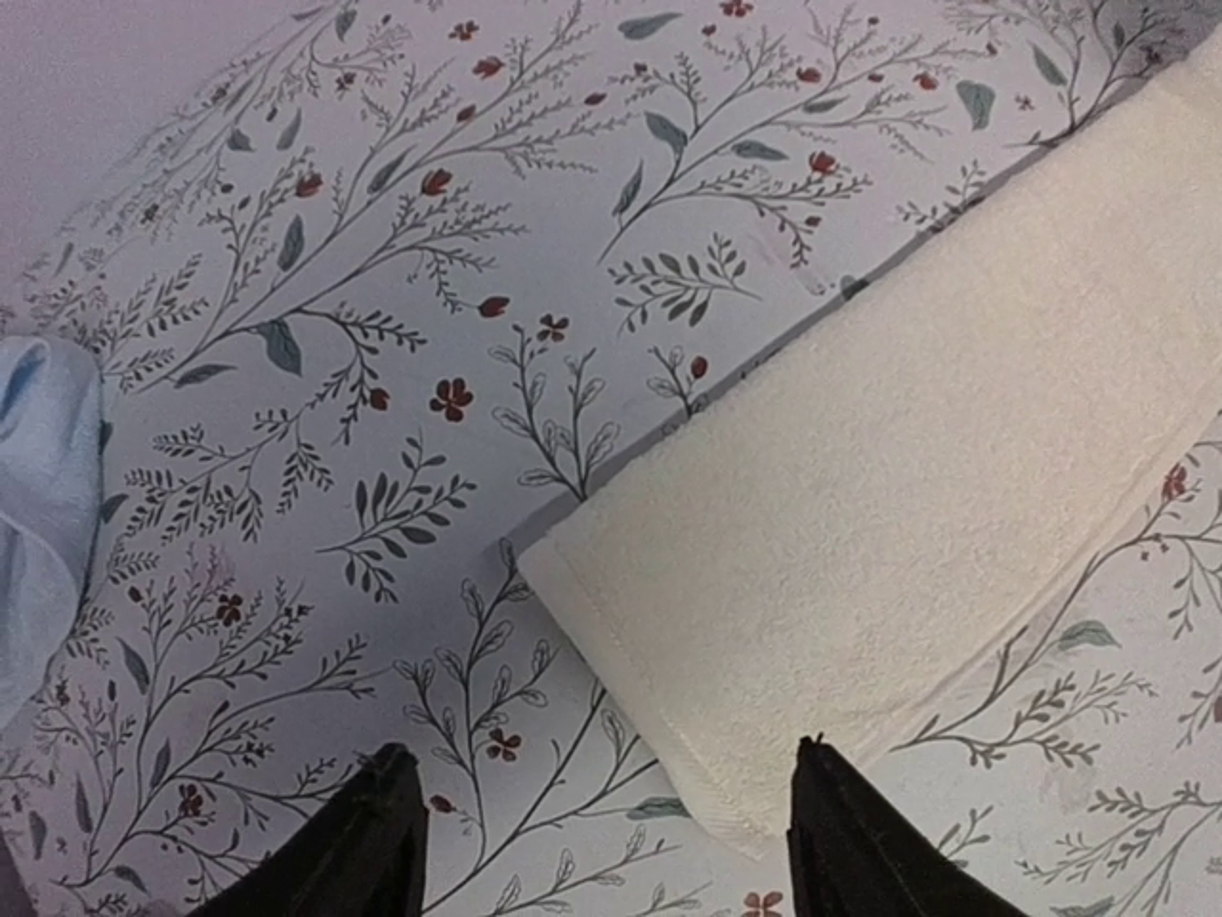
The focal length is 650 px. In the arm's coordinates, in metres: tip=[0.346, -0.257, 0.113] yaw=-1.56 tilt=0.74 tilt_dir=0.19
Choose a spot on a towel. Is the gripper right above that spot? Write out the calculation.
Towel: pixel (795, 572)
Where the gripper would land: (657, 709)
Gap right in the picture ≈ 0.043 m
Gap up in the picture ≈ 0.041 m
Picture right, in the arm's axes = (cos(yaw), sin(yaw)) = (cos(-1.56), sin(-1.56)) = (0.011, -1.000)
Picture up, in the arm's axes = (-sin(yaw), cos(yaw)) = (1.000, 0.011)
Move = gap right × picture right + gap up × picture up = 0.043 × (0.011, -1.000) + 0.041 × (1.000, 0.011) = (0.041, -0.043) m
Goal = tip + move = (0.346, -0.257) + (0.041, -0.043) = (0.387, -0.300) m
Length of the move = √(0.041² + (-0.043)²) = 0.059 m
Lined up (within 0.02 m)? 0.059 ≥ 0.02, so no
